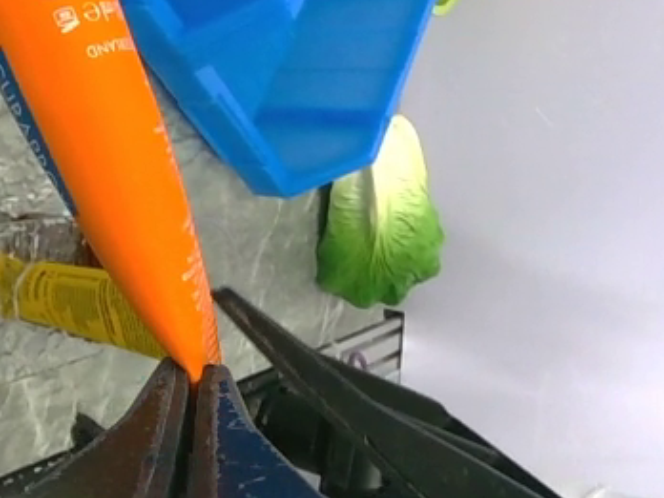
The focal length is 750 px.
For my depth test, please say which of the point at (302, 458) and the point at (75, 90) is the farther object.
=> the point at (302, 458)
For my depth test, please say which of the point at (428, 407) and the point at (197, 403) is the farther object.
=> the point at (428, 407)
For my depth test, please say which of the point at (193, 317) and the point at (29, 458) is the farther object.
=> the point at (29, 458)
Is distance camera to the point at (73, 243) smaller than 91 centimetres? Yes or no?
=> yes
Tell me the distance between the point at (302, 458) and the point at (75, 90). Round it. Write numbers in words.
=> fifty-four centimetres
